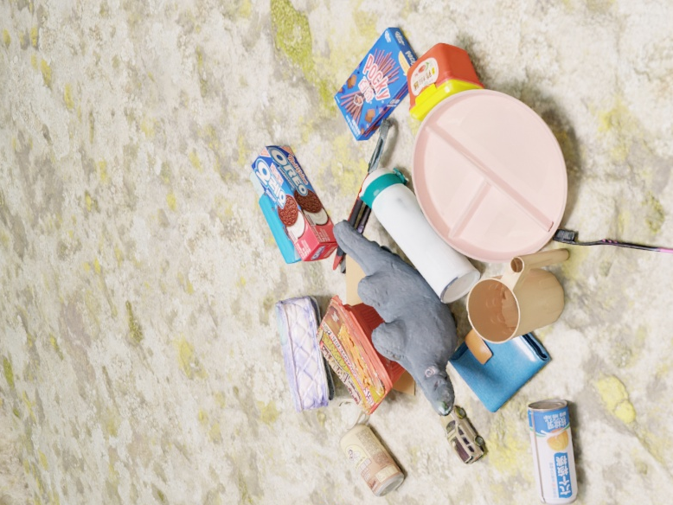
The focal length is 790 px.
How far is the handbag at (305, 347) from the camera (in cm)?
135.8
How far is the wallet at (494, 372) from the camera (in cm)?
110.7
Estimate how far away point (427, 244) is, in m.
1.111
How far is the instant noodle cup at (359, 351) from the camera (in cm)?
121.4
